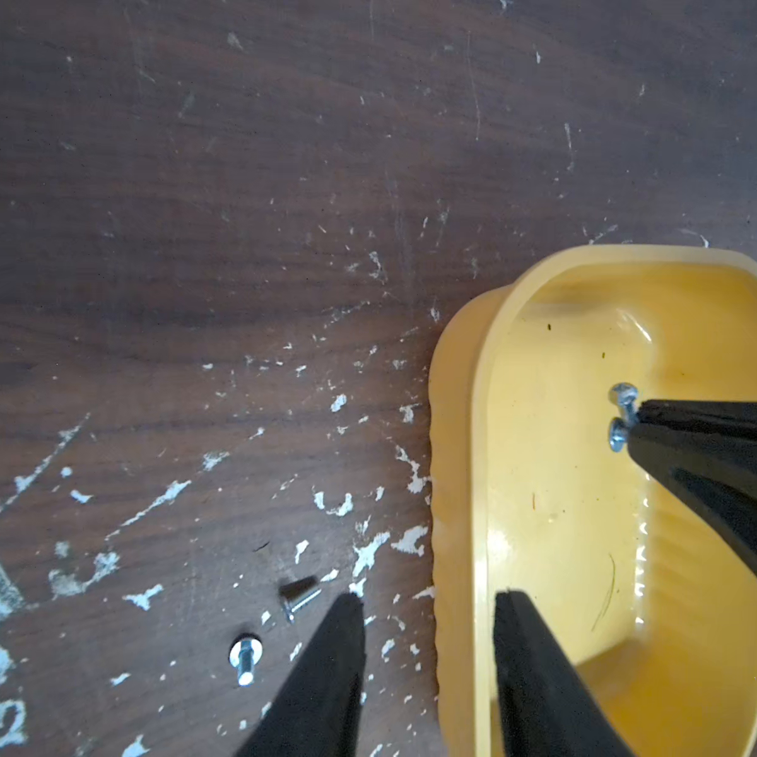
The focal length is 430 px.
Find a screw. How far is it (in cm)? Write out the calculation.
Position in the image: (245, 653)
Edges: (237, 680), (251, 635)
Span in the image = √((251 − 237)² + (680 − 635)²) = 47 px
True span ≈ 1.8 cm
Distance from the camera = focal length × true span / span in the image = 430 × 1.8 / 47 = 16.5 cm
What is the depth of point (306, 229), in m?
0.167
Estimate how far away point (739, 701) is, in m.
0.213
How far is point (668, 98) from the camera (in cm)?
23.3
